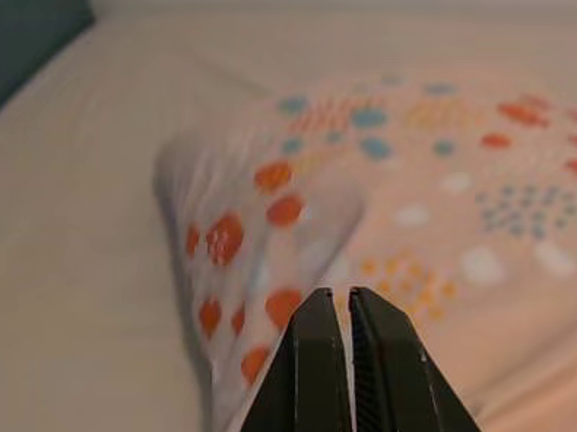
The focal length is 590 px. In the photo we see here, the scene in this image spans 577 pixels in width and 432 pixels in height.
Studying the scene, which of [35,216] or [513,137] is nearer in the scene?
[513,137]

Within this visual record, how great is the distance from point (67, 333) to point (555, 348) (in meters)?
0.377

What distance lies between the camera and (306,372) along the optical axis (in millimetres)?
79

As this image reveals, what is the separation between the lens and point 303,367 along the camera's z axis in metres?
0.081

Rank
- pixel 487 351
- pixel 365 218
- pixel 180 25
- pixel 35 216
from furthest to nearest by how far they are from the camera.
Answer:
pixel 180 25 → pixel 35 216 → pixel 365 218 → pixel 487 351

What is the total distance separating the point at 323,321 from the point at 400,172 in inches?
11.77

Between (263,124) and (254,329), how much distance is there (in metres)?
0.200

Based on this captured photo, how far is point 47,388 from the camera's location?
1.456ft

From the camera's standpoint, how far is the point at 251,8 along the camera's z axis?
933 millimetres

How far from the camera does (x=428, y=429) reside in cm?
7.3

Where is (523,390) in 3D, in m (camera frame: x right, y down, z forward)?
(0.097, 0.072, 0.244)

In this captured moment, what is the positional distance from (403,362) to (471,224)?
0.260 metres

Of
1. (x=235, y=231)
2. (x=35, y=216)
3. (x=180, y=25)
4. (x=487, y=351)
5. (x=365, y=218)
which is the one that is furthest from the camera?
(x=180, y=25)

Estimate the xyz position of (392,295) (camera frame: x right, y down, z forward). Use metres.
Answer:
(0.052, 0.040, 0.296)

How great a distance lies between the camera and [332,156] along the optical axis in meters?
0.414

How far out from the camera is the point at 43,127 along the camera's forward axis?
73.6 centimetres

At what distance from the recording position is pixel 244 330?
35.0cm

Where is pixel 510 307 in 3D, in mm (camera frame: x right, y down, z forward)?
(104, 43, 277)

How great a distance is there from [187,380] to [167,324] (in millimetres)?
60

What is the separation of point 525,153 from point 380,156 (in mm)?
92

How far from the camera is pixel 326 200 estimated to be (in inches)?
14.85

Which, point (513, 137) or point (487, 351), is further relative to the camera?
point (513, 137)

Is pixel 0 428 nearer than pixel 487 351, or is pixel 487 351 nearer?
pixel 487 351
